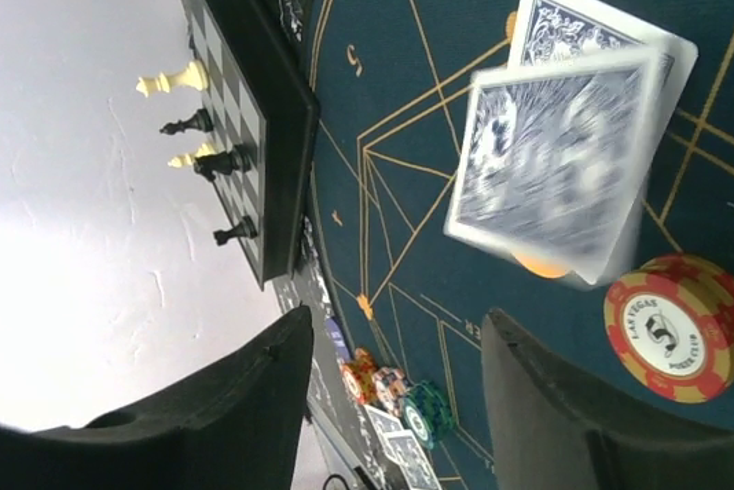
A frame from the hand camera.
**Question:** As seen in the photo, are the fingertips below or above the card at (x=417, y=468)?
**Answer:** above

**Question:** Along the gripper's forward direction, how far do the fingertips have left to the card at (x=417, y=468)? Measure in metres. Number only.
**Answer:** 0.083

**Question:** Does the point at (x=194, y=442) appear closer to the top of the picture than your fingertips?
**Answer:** no

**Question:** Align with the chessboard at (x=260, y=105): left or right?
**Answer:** left

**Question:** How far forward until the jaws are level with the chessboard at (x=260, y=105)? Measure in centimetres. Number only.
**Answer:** 22.2

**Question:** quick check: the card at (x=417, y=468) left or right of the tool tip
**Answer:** right

